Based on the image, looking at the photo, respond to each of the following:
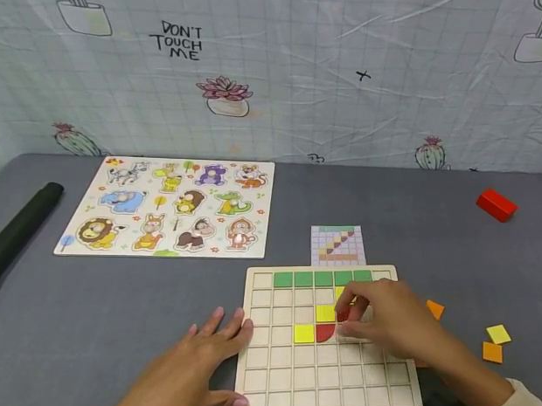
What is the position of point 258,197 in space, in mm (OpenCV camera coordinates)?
(-20, -11, 722)

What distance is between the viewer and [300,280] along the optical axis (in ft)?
1.989

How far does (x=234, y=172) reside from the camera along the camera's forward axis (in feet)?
2.511

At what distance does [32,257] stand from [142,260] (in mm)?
153

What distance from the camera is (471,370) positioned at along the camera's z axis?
397 millimetres

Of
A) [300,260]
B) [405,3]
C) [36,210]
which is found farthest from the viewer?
[36,210]

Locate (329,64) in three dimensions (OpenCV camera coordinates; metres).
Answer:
(0.086, -0.228, 0.597)

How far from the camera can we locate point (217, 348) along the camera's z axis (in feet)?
1.592

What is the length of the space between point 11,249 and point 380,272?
0.532m

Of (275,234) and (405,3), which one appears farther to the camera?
(275,234)

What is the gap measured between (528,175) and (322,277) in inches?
19.41

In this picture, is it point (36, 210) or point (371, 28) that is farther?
point (36, 210)

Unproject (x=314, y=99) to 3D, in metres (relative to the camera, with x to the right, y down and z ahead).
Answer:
(0.070, -0.185, 0.651)

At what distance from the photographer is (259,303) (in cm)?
58.7

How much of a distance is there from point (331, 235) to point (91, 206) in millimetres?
390

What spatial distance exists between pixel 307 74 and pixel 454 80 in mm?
231

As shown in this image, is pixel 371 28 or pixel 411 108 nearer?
pixel 371 28

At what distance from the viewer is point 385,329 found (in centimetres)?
44.5

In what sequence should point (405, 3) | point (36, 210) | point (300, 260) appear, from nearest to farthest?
point (405, 3)
point (300, 260)
point (36, 210)

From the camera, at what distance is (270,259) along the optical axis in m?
0.636

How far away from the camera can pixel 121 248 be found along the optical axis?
2.182 ft

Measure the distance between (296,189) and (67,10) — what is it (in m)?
0.431

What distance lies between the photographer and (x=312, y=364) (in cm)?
52.5
